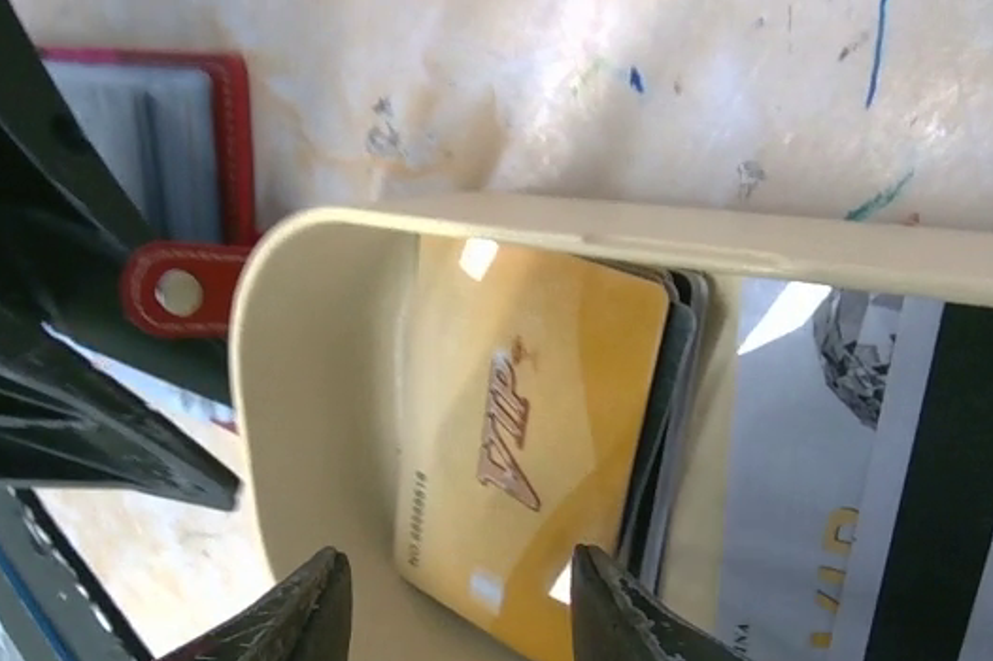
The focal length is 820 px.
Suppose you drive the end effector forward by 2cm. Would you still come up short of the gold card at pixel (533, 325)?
Yes
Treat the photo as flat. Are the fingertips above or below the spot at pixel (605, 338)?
In the photo, the fingertips are below the spot at pixel (605, 338).
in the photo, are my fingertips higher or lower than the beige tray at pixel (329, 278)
The fingertips are lower in the photo.
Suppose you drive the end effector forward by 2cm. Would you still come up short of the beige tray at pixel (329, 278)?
Yes
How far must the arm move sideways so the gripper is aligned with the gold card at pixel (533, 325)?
Roughly 1.3cm to the right for the gold card at pixel (533, 325).
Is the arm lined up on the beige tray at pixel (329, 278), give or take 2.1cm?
No
